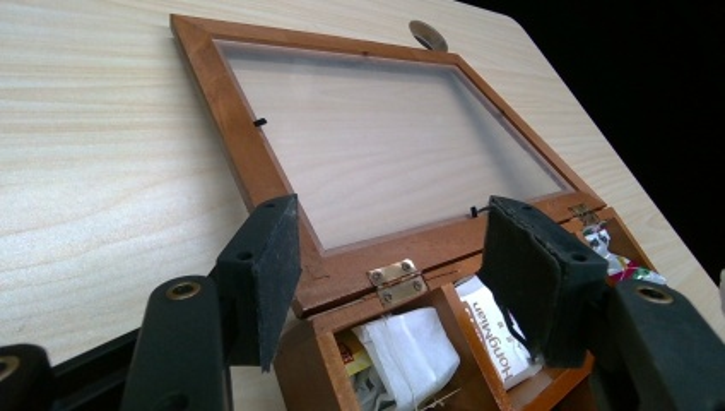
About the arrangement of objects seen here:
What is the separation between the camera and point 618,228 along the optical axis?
10.62 inches

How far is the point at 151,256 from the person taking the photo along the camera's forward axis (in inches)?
6.23

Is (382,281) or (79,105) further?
(79,105)

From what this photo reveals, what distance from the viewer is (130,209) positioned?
0.535 feet

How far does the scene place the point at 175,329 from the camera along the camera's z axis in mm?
58

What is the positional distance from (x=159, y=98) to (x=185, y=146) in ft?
0.106

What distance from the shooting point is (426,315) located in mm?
158

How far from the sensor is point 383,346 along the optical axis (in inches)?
5.41

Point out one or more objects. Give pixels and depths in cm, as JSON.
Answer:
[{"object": "hinge", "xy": [397, 283], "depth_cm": 15.0}]

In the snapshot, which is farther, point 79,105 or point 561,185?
point 561,185

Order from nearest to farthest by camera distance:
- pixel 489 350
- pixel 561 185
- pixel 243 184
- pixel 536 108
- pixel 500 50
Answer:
pixel 243 184 < pixel 489 350 < pixel 561 185 < pixel 536 108 < pixel 500 50

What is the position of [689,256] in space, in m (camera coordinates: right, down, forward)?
(0.387, 0.059, 0.435)

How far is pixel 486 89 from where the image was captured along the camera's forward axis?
0.337 metres

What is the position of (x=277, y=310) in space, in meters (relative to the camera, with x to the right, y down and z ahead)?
(-0.019, 0.023, 0.083)

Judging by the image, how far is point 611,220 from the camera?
0.270 meters

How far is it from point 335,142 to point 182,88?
0.095 meters

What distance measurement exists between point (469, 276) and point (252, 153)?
0.380 ft

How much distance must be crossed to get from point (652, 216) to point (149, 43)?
0.531 m
